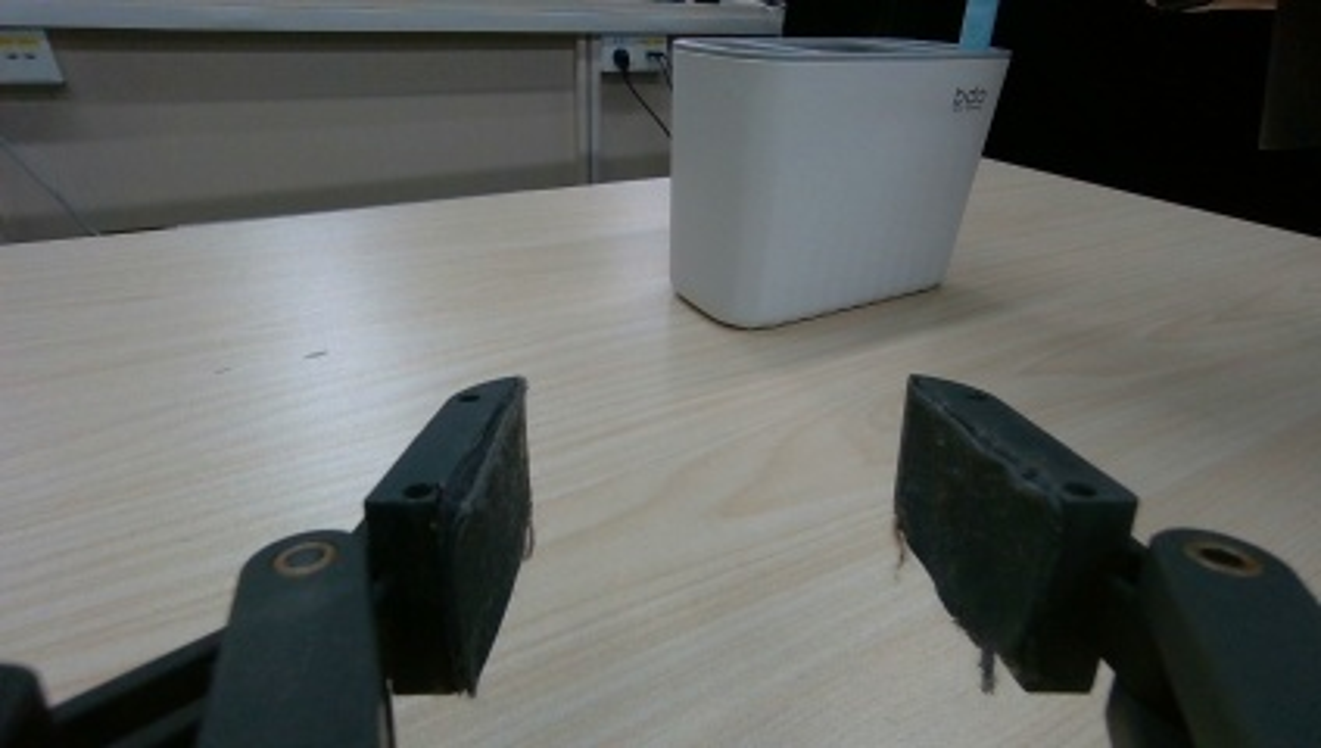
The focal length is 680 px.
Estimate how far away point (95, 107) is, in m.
1.16
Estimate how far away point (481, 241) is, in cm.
38.9
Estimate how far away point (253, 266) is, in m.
0.34
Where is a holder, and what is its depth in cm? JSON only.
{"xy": [833, 160], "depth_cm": 27.1}
